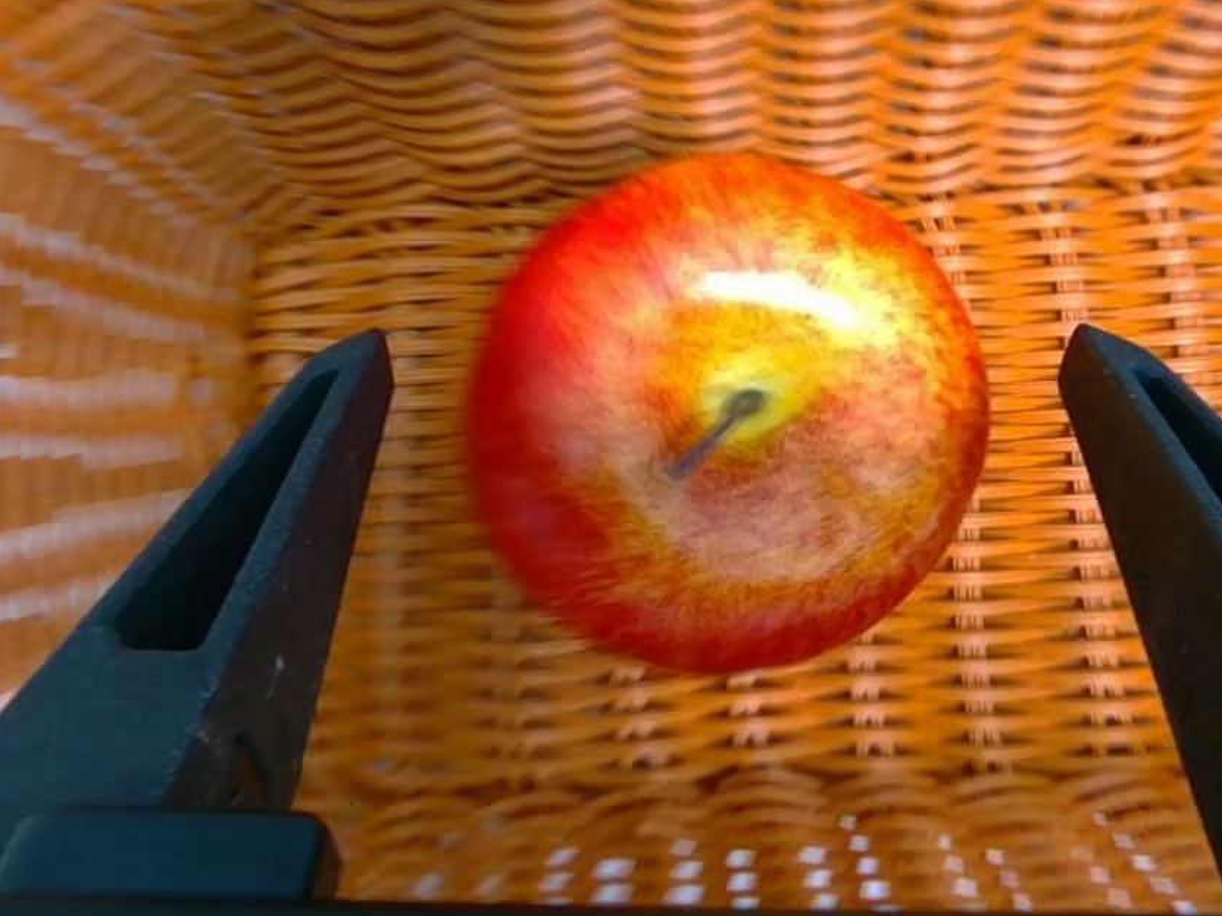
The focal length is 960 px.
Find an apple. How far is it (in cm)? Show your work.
Location: (727, 421)
Edges: (645, 660), (808, 172)
Span in pixels = √((808 − 645)² + (660 − 172)²) = 515 px
Physical span ≈ 7.2 cm
Depth = focal length × physical span / span in pixels = 960 × 7.2 / 515 = 13.4 cm
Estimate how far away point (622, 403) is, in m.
0.126
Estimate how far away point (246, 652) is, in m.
0.076
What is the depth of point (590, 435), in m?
0.127
